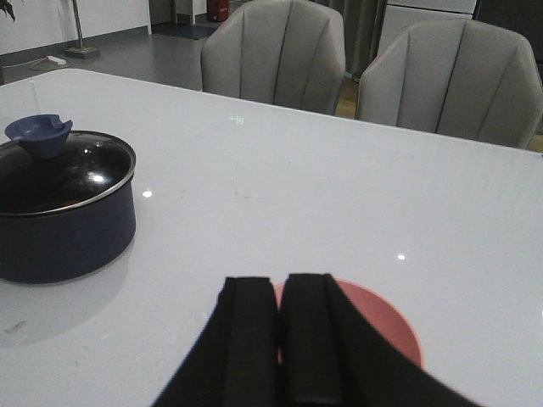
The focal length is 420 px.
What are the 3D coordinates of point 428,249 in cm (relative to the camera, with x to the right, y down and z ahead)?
(19.5, 6.9, 51.6)

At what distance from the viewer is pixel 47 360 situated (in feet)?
1.15

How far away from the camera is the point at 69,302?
1.334ft

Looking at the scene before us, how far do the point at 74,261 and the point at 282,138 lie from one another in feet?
1.50

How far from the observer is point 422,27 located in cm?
121.5

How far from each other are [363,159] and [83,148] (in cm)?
44.8

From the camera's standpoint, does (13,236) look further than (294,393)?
Yes

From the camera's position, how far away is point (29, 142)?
40.0 centimetres

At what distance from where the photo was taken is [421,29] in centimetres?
121.2

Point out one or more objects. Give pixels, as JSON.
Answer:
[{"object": "pink bowl", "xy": [374, 322]}]

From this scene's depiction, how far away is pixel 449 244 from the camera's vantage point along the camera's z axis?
20.74 inches

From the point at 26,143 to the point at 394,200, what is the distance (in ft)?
1.54

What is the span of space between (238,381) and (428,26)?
133.3 cm

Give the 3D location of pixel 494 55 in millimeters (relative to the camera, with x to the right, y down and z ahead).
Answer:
(614, -378, 1151)

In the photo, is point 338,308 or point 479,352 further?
point 479,352

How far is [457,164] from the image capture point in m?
0.73

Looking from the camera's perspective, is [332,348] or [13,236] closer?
[332,348]

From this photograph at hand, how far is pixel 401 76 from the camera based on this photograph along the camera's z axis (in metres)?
1.23
